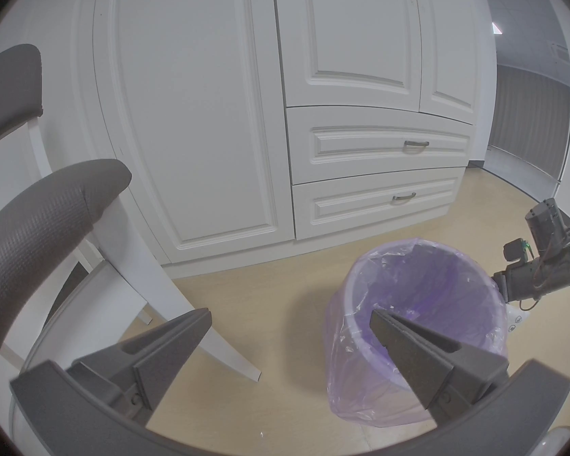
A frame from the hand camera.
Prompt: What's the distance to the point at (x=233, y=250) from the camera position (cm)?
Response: 52.1

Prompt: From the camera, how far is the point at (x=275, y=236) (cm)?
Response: 52.4

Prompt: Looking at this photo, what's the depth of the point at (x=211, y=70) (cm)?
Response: 25.3

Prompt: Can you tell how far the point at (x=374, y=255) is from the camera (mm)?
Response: 252

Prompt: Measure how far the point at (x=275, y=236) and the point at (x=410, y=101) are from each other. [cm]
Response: 55.7

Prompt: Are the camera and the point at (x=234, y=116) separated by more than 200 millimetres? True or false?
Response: true

